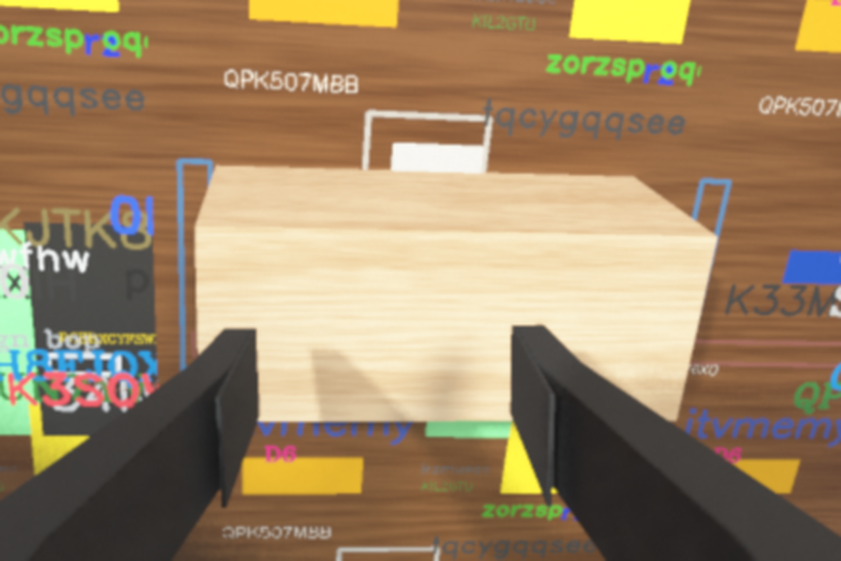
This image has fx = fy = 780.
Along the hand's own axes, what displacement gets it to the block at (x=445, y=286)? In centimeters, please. 1.5 centimetres right, 0.9 centimetres up and 3.4 centimetres forward
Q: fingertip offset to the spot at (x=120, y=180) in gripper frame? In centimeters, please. 7.5 centimetres left, 3.0 centimetres up and 7.1 centimetres forward
